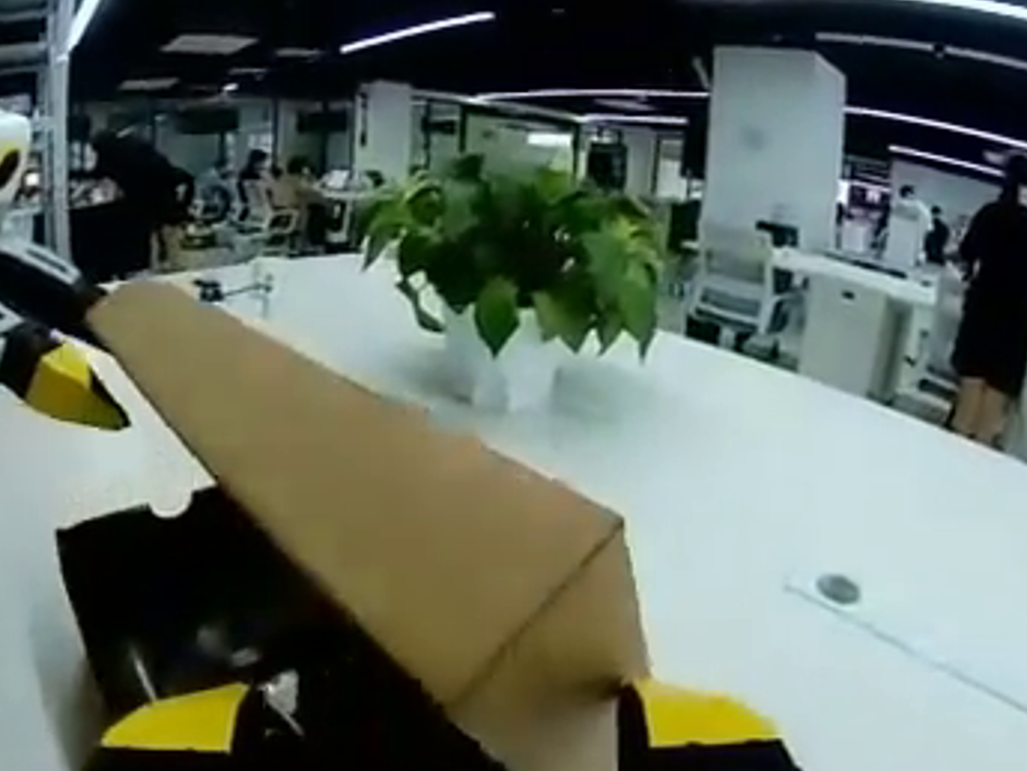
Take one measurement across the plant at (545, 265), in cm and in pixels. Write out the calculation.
Real size ≈ 33.7 cm
Opposite edges: (361, 238), (657, 282)
Apparent size = √((657 − 361)² + (282 − 238)²) = 299 px
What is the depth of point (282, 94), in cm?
597.4
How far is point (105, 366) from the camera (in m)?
0.852
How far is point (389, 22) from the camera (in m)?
5.207
